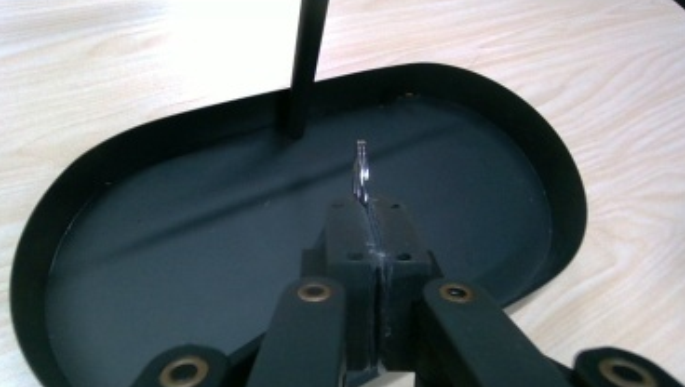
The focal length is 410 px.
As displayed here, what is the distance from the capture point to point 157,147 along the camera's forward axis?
0.705 feet

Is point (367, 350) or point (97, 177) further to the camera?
point (97, 177)

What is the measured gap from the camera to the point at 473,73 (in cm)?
27.1

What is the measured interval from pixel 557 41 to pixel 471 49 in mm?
90

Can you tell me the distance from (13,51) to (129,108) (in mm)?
82

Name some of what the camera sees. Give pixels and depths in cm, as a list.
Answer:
- slim black post (308,56): 20.8 cm

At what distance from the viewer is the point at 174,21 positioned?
0.910ft

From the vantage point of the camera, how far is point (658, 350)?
0.766ft

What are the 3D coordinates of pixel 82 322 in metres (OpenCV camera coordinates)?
(-0.117, 0.058, 0.174)

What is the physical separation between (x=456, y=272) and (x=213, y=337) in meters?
0.134

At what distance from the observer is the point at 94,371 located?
166 millimetres

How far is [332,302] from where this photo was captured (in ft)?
0.231

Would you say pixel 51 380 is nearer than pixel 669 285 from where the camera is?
Yes

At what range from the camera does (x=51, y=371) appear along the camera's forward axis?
0.153 meters

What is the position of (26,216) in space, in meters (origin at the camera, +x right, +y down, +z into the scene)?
(-0.158, 0.012, 0.193)

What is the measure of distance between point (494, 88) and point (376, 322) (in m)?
0.232

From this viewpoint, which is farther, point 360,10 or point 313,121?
point 360,10

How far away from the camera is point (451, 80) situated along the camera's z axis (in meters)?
0.278
